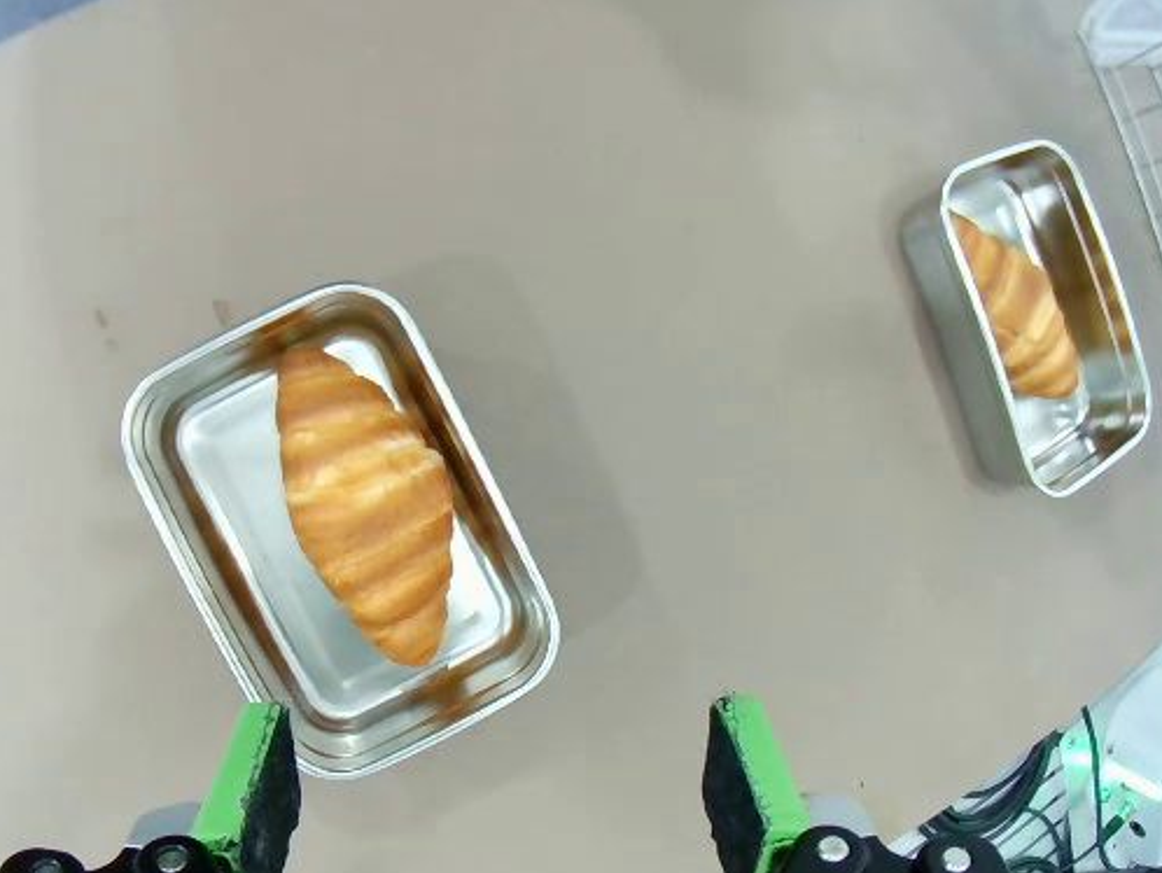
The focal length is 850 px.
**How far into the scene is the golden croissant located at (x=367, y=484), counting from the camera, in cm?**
About 33.8 cm.

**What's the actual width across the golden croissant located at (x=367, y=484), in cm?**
I'd say 6.8 cm.

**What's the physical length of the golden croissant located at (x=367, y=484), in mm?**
I make the golden croissant located at (x=367, y=484) about 123 mm.

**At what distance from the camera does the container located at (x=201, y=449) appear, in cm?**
The depth is 37.1 cm.

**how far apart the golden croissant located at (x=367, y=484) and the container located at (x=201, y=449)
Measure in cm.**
The distance is about 8.8 cm.

